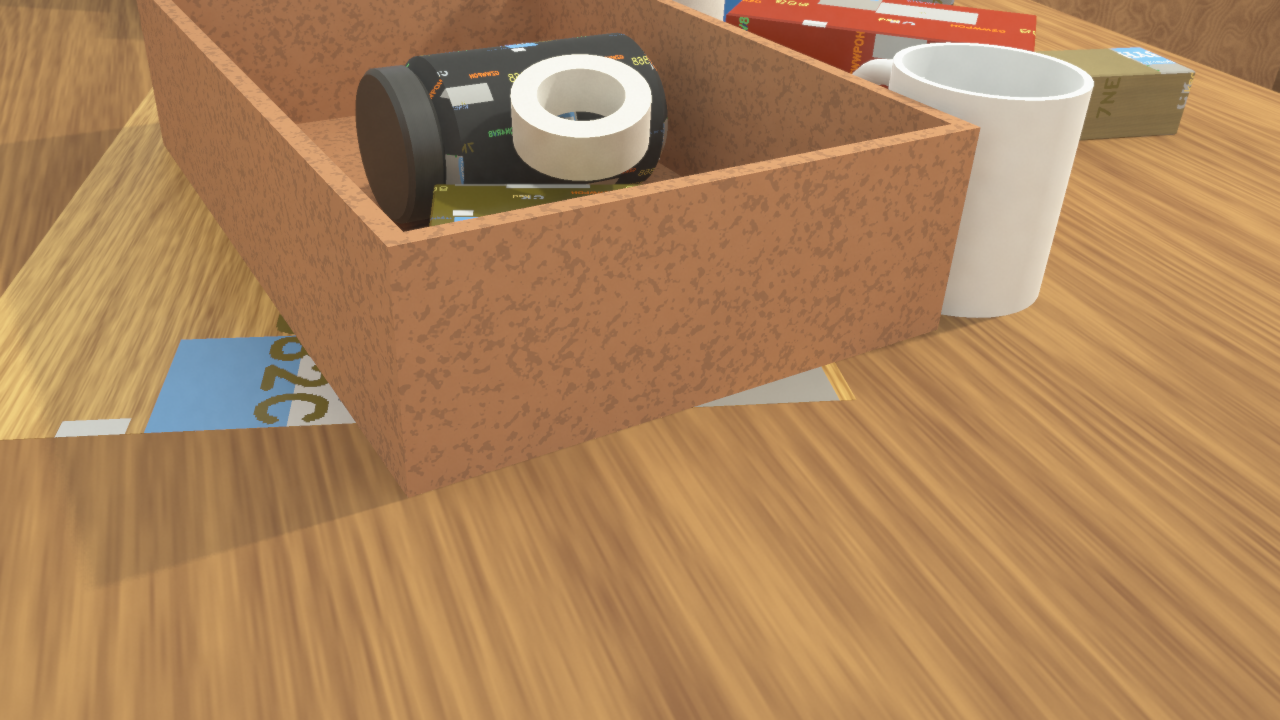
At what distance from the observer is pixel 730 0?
651mm

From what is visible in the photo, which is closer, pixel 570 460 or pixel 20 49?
pixel 570 460

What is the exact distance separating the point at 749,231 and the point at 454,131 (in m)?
0.140

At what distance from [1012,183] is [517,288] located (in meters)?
0.188

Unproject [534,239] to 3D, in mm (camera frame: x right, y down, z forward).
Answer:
(-27, -31, 281)

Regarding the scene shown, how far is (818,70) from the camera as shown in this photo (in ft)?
1.326

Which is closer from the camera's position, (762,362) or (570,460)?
(570,460)

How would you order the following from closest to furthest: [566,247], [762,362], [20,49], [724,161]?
[566,247] < [762,362] < [724,161] < [20,49]

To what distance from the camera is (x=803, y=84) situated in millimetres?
413

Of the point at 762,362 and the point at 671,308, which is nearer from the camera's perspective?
the point at 671,308

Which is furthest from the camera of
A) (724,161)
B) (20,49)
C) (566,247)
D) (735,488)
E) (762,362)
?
(20,49)

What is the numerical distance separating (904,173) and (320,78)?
31.1 cm

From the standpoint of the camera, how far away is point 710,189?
0.305 meters

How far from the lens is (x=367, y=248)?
0.274 metres

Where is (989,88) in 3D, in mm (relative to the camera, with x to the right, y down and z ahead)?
(135, -105, 423)

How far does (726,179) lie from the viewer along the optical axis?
0.307 metres

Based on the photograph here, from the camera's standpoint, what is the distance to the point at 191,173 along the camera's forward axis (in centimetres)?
46.7

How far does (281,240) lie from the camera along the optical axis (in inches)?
13.90

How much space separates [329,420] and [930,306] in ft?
0.675

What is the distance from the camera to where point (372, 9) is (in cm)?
52.9

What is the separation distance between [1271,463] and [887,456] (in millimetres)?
117

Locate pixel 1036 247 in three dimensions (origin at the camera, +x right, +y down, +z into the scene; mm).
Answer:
(142, -40, 395)

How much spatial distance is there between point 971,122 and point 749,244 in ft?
0.331
